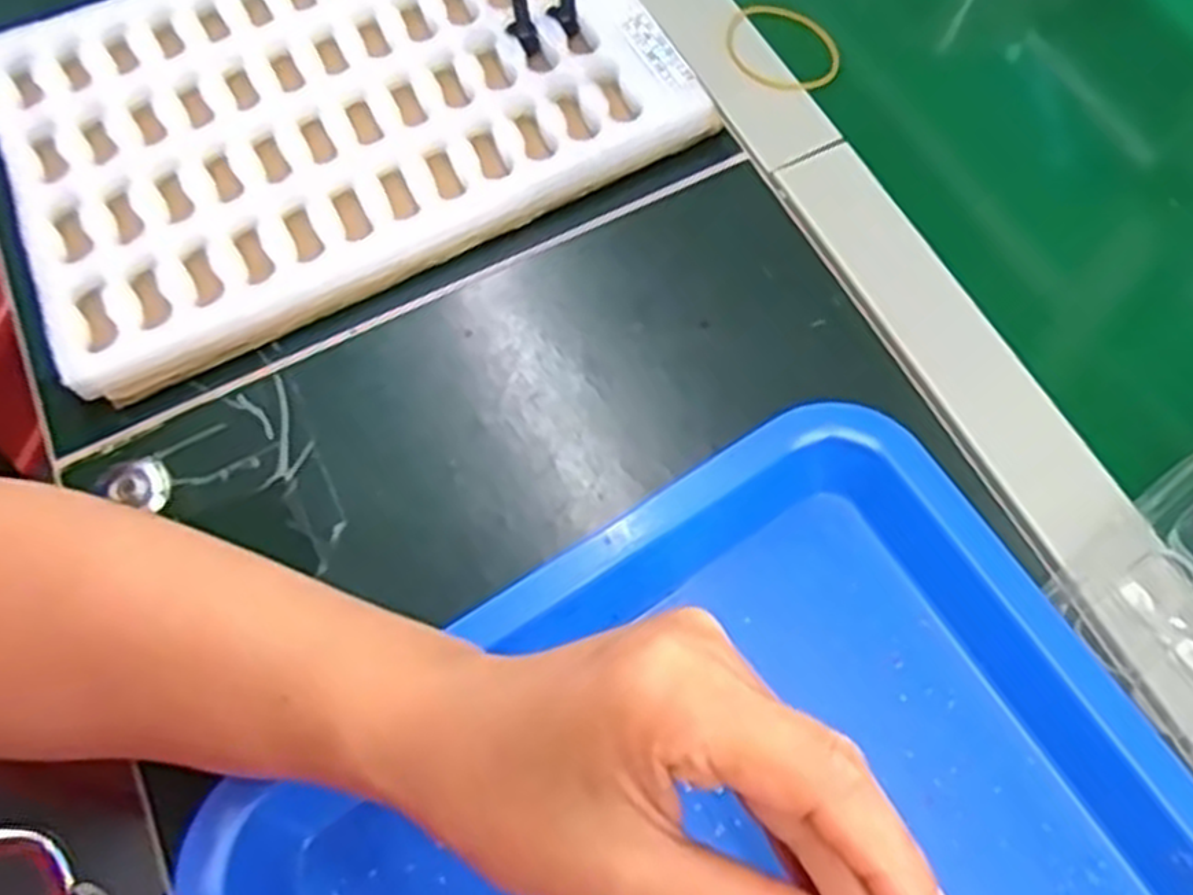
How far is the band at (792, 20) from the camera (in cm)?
48.9
